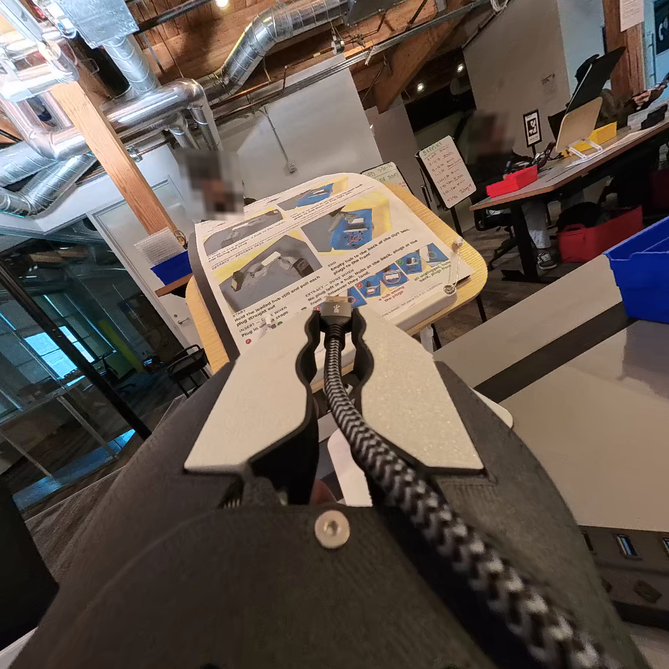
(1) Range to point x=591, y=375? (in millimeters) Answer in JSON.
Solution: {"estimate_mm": 342}
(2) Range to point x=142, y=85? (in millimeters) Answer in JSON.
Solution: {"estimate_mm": 2181}
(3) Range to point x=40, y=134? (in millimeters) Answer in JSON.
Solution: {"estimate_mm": 2077}
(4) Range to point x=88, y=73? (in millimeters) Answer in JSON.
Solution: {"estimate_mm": 2262}
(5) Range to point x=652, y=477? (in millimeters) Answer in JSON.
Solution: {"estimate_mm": 230}
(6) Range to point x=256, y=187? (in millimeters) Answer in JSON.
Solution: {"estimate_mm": 4036}
